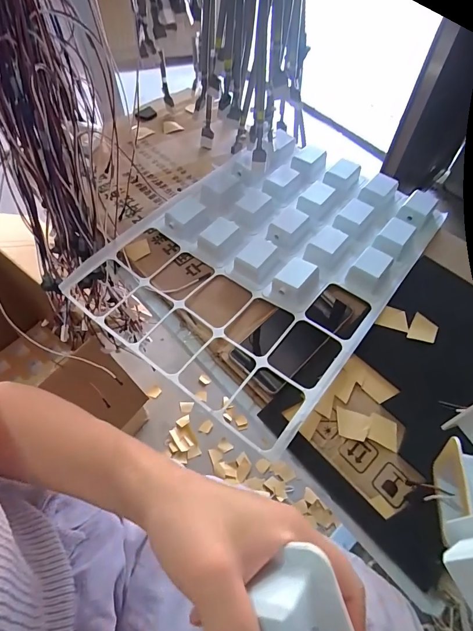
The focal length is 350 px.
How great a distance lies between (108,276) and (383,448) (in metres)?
0.45

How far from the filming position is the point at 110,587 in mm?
278

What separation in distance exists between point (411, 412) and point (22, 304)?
0.82m

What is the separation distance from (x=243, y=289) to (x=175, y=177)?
26.9 cm

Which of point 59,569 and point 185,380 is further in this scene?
point 185,380

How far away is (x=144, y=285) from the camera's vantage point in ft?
1.58

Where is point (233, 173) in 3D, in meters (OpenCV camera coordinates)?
(-0.004, -0.241, 0.588)

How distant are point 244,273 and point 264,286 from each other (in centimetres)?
3.2

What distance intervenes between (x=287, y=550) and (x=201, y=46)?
81.3 cm

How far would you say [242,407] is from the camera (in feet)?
1.35

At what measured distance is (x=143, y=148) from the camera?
647 millimetres

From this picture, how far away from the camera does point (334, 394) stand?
0.41 m

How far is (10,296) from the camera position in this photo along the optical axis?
788 mm

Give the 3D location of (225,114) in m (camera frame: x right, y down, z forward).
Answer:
(-0.018, -0.320, 0.553)

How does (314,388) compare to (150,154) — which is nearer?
(314,388)

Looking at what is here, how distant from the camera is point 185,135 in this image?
2.293 feet

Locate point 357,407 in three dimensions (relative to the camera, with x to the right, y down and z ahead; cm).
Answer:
(14.0, 10.7, 40.2)

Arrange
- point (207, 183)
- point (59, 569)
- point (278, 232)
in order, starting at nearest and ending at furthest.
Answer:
point (59, 569) → point (278, 232) → point (207, 183)

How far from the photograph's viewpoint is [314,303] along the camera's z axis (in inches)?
18.31

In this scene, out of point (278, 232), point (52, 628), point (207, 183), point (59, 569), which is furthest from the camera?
point (207, 183)

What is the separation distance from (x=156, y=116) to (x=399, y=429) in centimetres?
71.1

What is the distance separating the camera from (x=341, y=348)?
1.374 ft

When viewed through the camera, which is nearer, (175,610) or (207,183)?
(175,610)
